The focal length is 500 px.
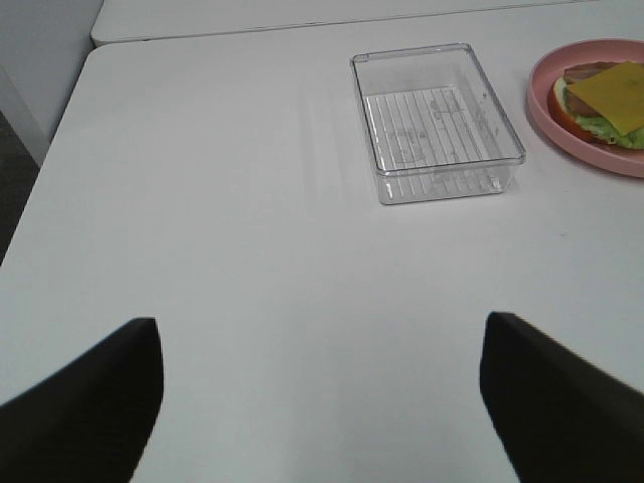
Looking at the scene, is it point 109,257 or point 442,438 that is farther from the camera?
point 109,257

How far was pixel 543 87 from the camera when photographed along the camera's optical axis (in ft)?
1.847

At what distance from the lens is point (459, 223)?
0.456 m

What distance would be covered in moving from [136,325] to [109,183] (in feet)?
1.458

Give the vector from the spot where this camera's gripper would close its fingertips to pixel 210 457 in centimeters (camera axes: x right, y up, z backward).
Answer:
(-7.3, -12.7, -21.4)

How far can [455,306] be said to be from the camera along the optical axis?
40.0cm

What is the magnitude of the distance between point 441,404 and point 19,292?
35.8cm

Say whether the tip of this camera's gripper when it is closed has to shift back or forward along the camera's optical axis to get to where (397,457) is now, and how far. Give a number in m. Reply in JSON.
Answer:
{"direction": "forward", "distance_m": 0.208}

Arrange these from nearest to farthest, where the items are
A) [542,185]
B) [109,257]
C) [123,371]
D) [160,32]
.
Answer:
1. [123,371]
2. [109,257]
3. [542,185]
4. [160,32]

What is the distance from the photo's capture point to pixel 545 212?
45.9 cm

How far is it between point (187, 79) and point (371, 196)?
0.301 metres

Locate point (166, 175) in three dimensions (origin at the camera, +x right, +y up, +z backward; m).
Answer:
(-0.159, 0.045, -0.516)

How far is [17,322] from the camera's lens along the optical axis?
0.411 metres

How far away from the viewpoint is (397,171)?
1.444 ft

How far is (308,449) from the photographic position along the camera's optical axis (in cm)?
33.5

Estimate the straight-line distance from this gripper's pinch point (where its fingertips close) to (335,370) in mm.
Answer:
261

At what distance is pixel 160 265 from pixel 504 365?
14.98 inches

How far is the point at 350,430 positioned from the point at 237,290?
14.6cm

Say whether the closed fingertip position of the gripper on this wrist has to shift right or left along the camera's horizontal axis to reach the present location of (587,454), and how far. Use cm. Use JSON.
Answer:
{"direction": "right", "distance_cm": 4.2}

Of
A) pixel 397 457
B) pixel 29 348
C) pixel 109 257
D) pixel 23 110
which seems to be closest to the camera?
pixel 397 457

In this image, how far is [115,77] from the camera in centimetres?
63.6

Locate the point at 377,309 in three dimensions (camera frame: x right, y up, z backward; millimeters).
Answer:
(47, -73, -401)

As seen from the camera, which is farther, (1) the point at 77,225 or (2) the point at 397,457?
(1) the point at 77,225

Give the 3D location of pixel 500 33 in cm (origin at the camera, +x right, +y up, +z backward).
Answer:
(23.7, 24.4, -65.8)

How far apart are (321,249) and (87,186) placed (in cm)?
25.6

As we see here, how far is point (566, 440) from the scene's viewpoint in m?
0.086
